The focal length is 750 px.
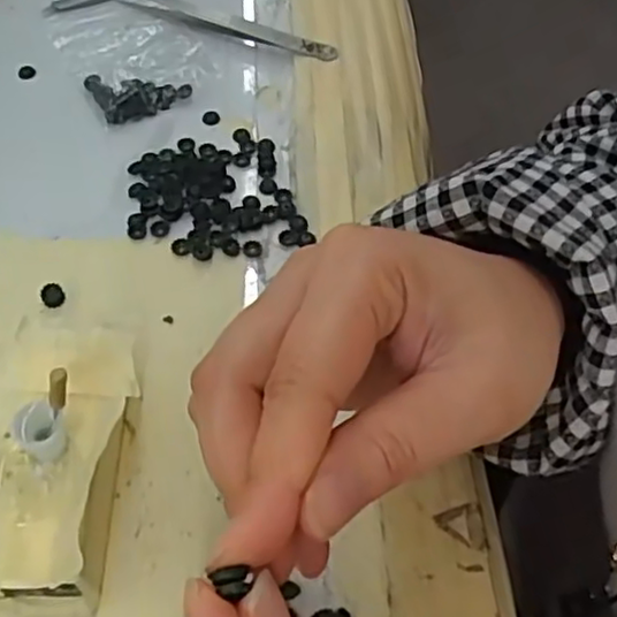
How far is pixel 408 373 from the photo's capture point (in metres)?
0.200

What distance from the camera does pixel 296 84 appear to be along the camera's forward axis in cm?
36.2

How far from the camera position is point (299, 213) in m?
0.322

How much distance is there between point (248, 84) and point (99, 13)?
0.323 feet

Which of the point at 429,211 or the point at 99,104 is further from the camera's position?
the point at 99,104

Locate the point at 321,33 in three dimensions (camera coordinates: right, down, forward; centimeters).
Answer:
(0.7, -14.1, 37.1)

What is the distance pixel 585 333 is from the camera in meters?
0.234

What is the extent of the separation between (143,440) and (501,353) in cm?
13.4

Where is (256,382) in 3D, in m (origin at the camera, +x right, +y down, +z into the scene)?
(-0.013, 0.018, 0.187)

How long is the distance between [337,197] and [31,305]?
13.5 cm

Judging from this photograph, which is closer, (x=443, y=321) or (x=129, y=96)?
(x=443, y=321)

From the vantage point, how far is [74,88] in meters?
0.358

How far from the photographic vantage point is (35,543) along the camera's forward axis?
218 millimetres

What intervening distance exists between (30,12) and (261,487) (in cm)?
32.8

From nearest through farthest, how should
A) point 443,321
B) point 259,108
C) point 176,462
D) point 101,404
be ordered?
1. point 443,321
2. point 101,404
3. point 176,462
4. point 259,108

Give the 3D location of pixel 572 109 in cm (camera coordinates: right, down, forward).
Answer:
(13.2, -10.0, 36.7)

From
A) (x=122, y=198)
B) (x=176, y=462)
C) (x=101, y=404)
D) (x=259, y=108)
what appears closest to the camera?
(x=101, y=404)

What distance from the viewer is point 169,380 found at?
0.281 meters

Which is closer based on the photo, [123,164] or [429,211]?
[429,211]

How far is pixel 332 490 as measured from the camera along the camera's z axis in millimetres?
172

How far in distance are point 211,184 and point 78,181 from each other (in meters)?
0.062

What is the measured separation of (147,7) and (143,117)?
0.280ft

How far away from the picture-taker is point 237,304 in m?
0.300
